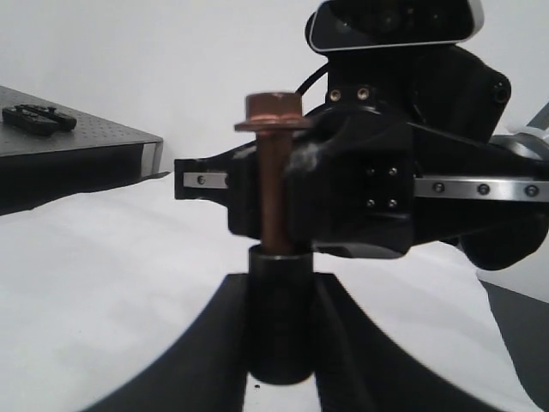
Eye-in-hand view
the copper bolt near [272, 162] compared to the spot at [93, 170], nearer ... the copper bolt near [272, 162]
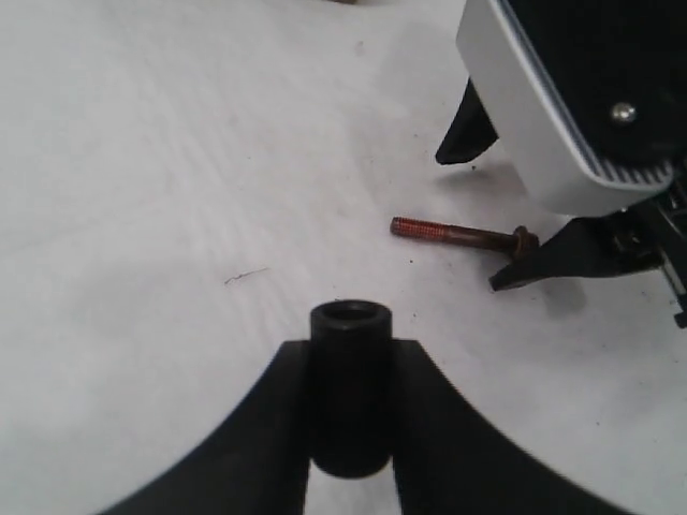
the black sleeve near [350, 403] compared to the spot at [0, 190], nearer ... the black sleeve near [350, 403]
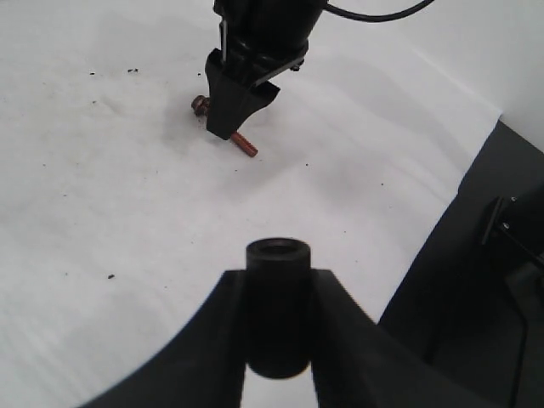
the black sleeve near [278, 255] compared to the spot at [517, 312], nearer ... the black sleeve near [278, 255]
